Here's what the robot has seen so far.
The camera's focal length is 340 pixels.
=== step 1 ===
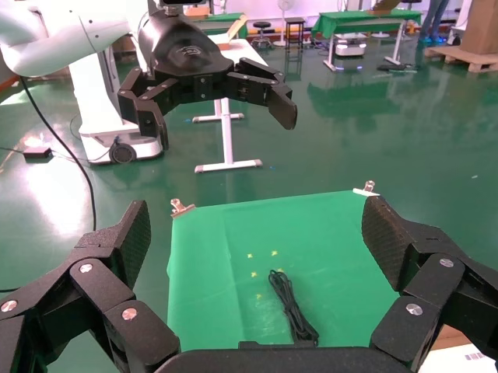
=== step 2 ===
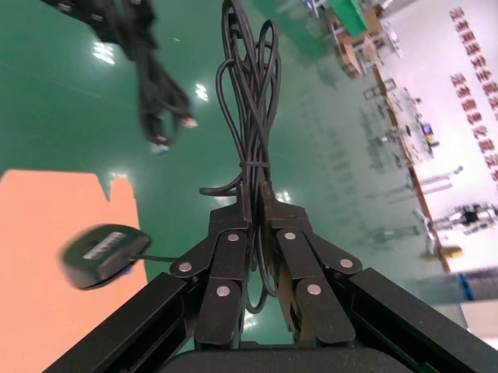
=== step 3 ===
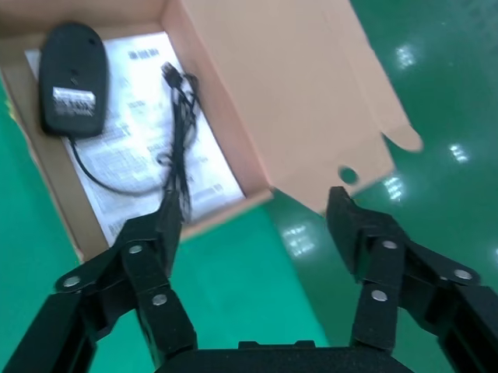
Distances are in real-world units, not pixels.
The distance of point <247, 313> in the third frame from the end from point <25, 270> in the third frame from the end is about 58.5 cm.
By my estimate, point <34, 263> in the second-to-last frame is 44.2 cm from the camera.
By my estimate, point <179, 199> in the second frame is 77.4 cm from the camera.
